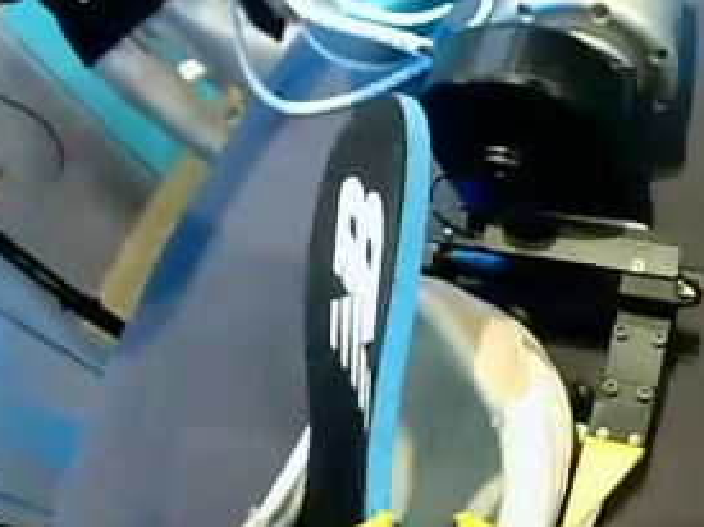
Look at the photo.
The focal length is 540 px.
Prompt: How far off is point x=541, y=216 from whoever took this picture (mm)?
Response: 191 mm

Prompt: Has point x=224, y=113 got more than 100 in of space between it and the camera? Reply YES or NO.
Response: NO

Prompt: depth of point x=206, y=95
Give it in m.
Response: 1.523 m

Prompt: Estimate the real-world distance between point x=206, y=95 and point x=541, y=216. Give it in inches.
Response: 59.3 in

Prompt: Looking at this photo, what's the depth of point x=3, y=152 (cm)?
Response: 187.0 cm

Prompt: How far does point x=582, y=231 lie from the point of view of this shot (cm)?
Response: 18.3 cm

